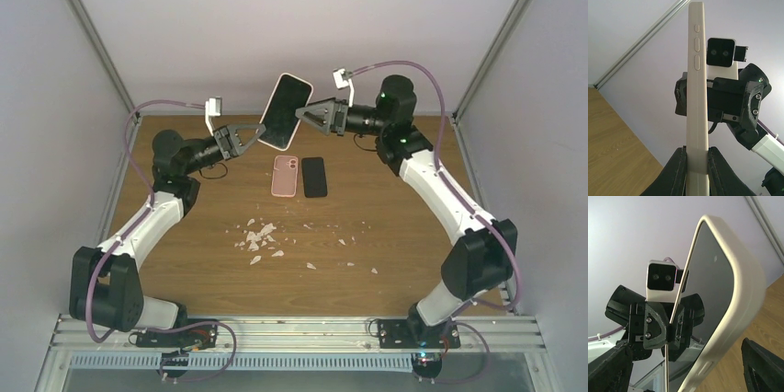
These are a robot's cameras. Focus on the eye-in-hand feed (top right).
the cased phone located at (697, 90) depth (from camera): 9cm
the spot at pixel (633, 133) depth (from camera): 76cm
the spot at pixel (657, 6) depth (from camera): 68cm
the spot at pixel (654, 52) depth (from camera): 79cm
